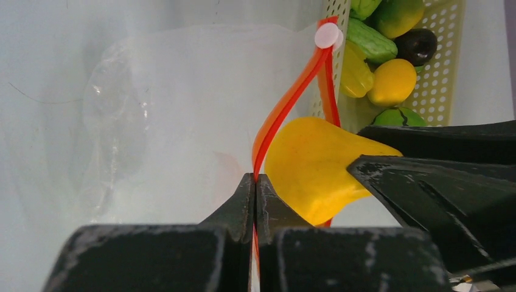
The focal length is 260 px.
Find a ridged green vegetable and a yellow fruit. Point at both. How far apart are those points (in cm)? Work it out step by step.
Ridged green vegetable: pixel (378, 48), depth ≈ 39.7 cm
Yellow fruit: pixel (395, 74), depth ≈ 38.8 cm
Difference in the image plane ≈ 4.7 cm
Depth difference = 39.7 - 38.8 = 0.9 cm
Total distance = √(difference in the image plane² + depth difference²) = √(4.7² + 0.9²) = 4.8 cm
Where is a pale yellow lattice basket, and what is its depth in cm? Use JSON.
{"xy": [429, 100], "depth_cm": 42.4}
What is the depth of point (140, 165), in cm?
32.9
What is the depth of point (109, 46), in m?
0.32
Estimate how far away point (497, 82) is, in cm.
55.4
